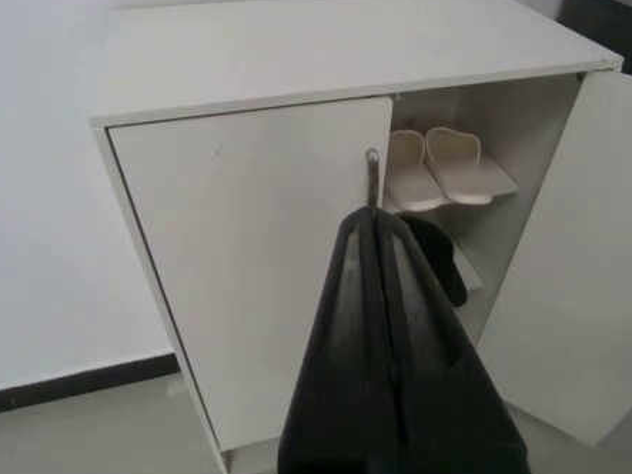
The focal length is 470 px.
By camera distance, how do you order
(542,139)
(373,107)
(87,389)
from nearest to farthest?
(373,107)
(542,139)
(87,389)

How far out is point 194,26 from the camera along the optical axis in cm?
52.8

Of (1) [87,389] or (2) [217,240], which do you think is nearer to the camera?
(2) [217,240]

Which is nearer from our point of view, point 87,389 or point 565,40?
point 565,40

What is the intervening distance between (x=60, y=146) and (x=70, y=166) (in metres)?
0.034

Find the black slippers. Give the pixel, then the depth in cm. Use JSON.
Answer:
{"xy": [452, 267], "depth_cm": 83.6}

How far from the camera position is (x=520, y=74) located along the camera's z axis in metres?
0.459

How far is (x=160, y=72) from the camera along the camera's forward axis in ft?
1.408

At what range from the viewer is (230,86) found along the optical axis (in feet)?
1.324

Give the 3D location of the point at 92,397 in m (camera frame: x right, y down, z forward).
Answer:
(-0.492, 0.354, 1.044)

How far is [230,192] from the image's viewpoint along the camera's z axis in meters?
0.443

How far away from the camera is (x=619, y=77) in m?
0.479

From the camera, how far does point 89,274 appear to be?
2.788ft

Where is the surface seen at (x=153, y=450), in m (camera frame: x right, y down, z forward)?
(-0.334, 0.439, 0.969)

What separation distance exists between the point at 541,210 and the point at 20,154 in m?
0.728

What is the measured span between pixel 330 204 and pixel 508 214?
1.172ft

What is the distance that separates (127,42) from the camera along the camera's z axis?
0.493m

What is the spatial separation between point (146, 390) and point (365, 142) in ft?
2.812
